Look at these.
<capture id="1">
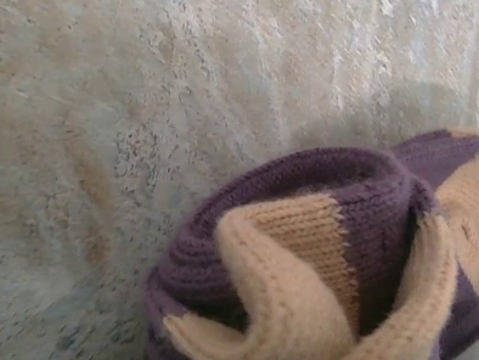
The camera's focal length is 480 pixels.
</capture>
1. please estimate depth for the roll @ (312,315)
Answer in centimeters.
7.1cm
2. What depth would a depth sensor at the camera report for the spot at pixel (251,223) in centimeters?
7.9cm
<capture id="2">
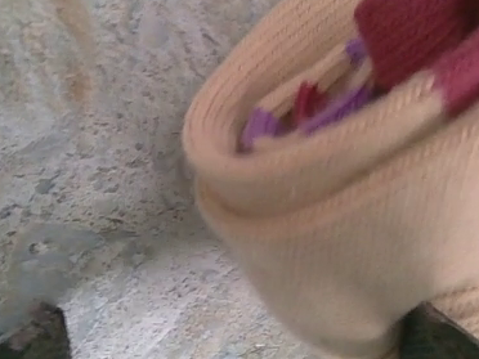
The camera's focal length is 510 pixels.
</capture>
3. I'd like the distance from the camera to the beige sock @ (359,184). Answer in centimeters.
7.3cm
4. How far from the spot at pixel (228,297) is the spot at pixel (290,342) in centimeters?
3.0cm
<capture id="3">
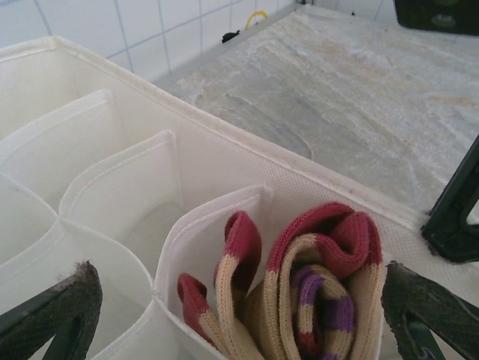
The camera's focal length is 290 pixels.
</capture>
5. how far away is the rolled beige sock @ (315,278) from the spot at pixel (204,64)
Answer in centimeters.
36.5cm
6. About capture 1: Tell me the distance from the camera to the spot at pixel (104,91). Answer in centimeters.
8.9cm
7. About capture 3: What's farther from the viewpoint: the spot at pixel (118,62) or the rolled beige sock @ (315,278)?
The spot at pixel (118,62)
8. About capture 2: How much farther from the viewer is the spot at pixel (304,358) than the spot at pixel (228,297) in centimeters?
2.4cm
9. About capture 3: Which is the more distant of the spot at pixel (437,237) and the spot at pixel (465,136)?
The spot at pixel (465,136)
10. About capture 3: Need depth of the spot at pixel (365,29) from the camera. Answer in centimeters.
49.2cm
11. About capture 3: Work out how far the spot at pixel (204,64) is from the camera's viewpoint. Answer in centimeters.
40.6cm
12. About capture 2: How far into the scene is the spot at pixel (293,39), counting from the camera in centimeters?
10.1cm
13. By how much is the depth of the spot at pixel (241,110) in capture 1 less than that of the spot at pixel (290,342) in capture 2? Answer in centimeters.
3.2cm
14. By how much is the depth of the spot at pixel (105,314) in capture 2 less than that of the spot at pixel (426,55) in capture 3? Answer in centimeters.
33.2cm
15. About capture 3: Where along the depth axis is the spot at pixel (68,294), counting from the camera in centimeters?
7.8cm
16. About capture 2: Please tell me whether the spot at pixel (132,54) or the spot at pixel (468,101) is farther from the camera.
The spot at pixel (132,54)
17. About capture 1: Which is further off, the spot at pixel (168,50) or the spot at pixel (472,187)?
The spot at pixel (472,187)
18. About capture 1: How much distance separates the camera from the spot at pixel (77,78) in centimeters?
8.6cm
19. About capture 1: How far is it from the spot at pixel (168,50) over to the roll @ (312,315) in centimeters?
5.8cm
